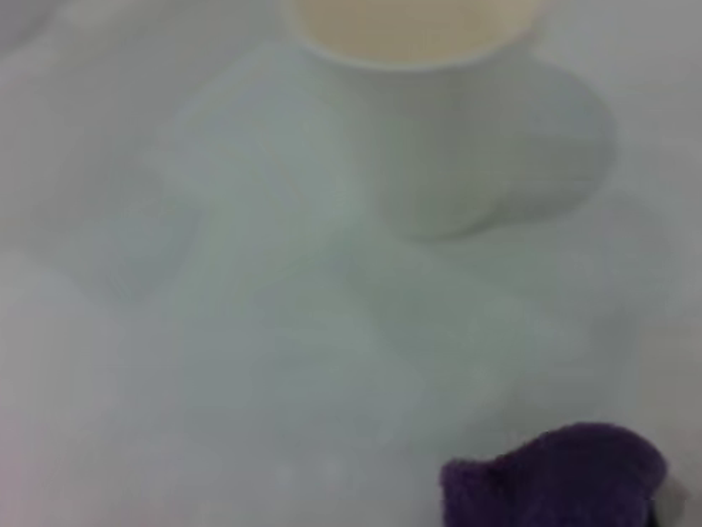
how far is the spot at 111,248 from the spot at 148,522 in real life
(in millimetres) 102 mm
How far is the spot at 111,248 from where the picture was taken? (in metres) 0.30 m
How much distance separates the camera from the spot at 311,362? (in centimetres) 26 cm
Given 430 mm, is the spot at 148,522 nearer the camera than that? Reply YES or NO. YES
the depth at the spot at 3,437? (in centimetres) 26 cm
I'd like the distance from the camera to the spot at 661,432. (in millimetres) 235 mm
